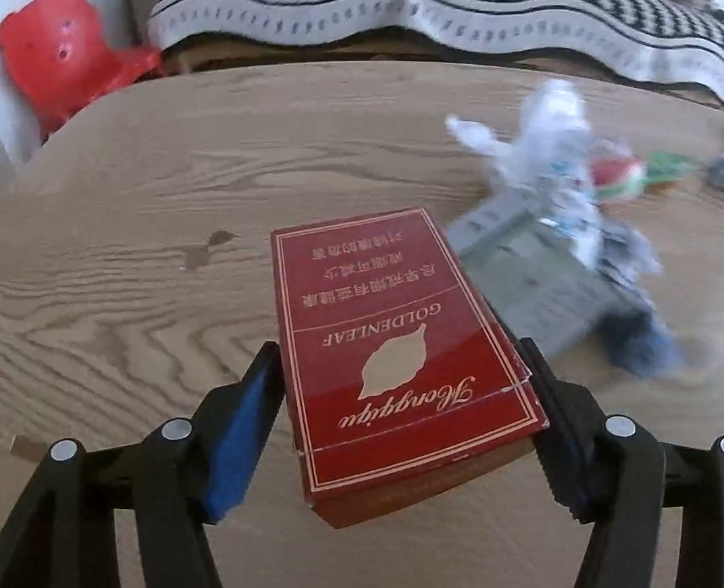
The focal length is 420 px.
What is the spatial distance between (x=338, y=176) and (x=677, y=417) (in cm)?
28.6

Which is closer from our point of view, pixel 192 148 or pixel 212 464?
pixel 212 464

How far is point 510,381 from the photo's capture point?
3.69 inches

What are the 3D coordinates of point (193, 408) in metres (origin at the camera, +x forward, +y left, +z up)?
(0.202, 0.089, -0.062)

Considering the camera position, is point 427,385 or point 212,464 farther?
point 427,385

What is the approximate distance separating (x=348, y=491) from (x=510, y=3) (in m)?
0.957

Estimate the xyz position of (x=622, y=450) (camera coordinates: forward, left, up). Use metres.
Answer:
(0.067, -0.051, -0.033)

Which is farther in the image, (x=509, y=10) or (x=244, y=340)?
(x=509, y=10)

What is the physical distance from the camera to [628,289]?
190mm

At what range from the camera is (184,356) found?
219 millimetres

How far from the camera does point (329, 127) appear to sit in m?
0.343

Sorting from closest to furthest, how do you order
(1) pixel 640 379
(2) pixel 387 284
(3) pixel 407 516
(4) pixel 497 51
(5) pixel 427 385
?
(5) pixel 427 385
(2) pixel 387 284
(3) pixel 407 516
(1) pixel 640 379
(4) pixel 497 51

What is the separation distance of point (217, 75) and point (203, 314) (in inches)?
13.19

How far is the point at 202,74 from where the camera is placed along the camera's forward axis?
427 mm

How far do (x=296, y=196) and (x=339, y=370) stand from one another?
214 mm

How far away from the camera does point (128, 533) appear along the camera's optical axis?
0.522 ft

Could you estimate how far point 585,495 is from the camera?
64mm

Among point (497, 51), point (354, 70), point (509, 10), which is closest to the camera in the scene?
point (354, 70)

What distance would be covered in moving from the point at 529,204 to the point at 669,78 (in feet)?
3.177

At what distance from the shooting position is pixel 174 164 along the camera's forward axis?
0.322 metres

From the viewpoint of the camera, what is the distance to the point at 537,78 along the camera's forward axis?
404 millimetres

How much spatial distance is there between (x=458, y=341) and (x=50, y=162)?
0.462m

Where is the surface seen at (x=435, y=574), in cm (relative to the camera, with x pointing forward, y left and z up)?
(15.3, -2.9, -12.7)
